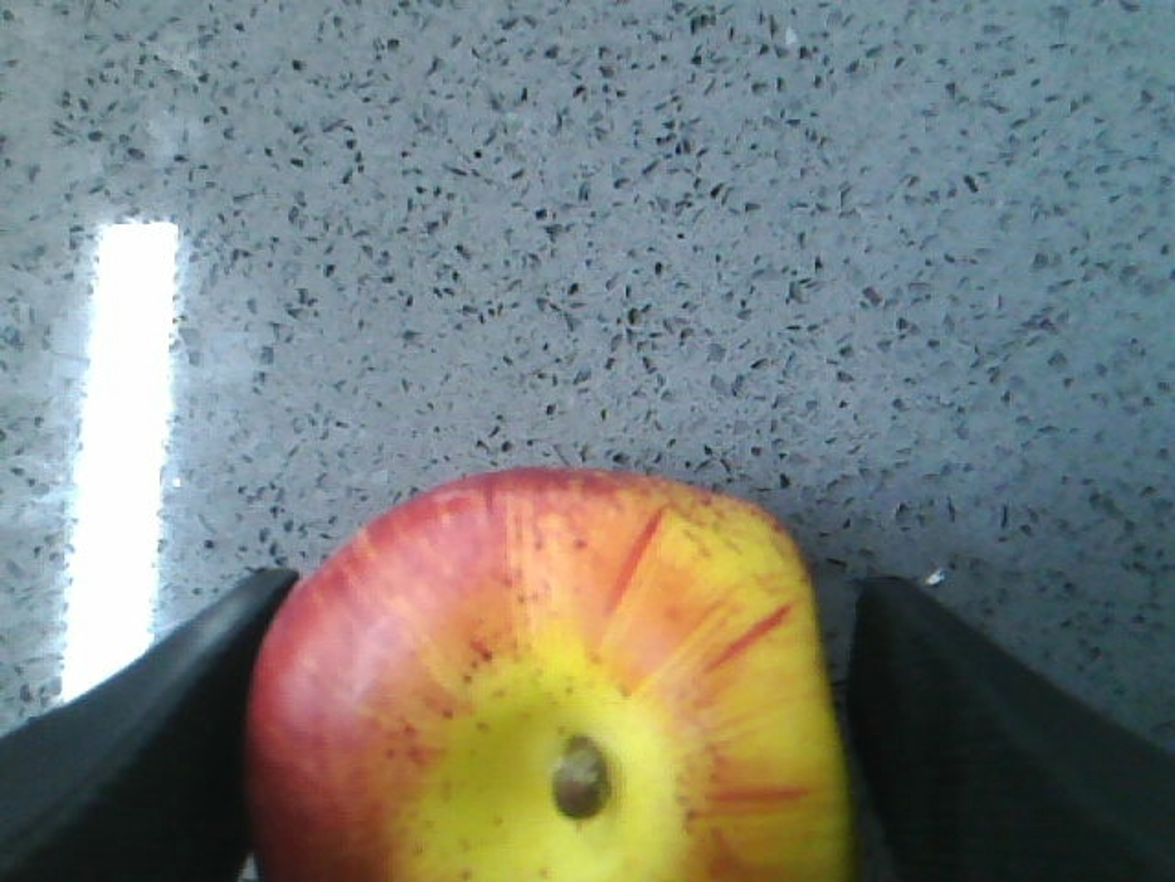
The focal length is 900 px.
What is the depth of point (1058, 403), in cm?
15.1
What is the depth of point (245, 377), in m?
0.155
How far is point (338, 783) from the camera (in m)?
0.088
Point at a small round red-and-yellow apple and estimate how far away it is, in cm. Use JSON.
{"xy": [551, 717], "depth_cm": 8.8}
